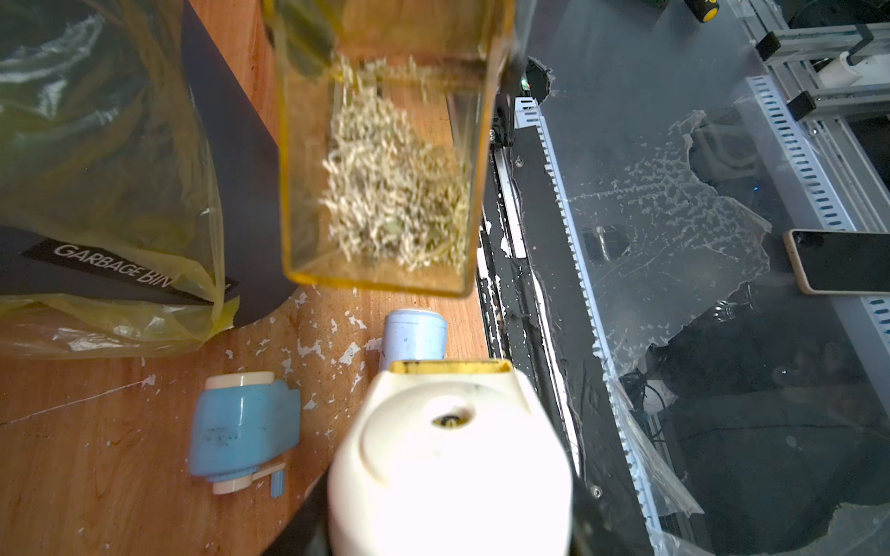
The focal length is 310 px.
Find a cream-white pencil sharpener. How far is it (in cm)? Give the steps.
Pixel: (448, 458)
Opposite edges: (334, 458), (567, 458)
Span in pixels = 567 − 334 = 233 px
Real span ≈ 4.6 cm
Depth = focal length × real span / span in pixels = 310 × 4.6 / 233 = 6.1 cm
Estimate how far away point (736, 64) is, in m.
0.482
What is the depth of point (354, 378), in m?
0.321
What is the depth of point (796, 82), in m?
0.479
